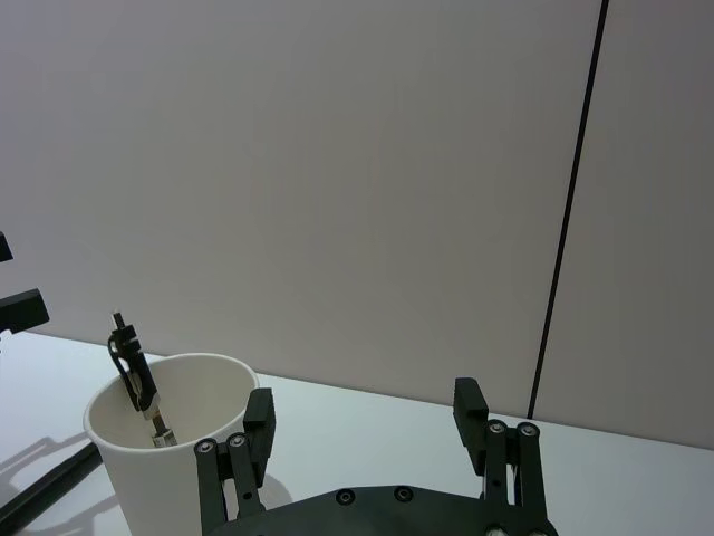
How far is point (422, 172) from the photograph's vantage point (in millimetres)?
350

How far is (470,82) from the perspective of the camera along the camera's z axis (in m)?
0.32

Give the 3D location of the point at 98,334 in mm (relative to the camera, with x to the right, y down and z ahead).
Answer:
(-294, 76, 502)

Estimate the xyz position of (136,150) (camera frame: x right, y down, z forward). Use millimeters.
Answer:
(-205, -111, 411)

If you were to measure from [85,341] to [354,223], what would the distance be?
0.36m

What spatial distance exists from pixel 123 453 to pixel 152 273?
0.28 metres

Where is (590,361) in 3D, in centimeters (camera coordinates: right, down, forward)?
(19.9, 7.8, 36.6)

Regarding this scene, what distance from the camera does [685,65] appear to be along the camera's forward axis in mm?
283

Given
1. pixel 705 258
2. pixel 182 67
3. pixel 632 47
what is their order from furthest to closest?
pixel 182 67 → pixel 705 258 → pixel 632 47

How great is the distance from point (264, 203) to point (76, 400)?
0.27m

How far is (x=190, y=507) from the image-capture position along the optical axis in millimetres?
219

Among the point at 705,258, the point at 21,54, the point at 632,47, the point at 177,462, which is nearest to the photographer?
the point at 177,462

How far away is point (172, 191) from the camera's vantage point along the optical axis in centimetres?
41.6

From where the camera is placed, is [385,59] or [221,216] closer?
[385,59]

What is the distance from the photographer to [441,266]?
373 millimetres

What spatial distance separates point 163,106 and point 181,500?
0.32 m

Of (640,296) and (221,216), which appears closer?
(640,296)

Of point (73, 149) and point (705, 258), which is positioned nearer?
point (705, 258)

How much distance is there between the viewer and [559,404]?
38.7 cm

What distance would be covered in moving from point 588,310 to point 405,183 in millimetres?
180

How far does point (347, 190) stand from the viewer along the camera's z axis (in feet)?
1.22

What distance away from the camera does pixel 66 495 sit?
0.32 m

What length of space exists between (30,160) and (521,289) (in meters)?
0.49
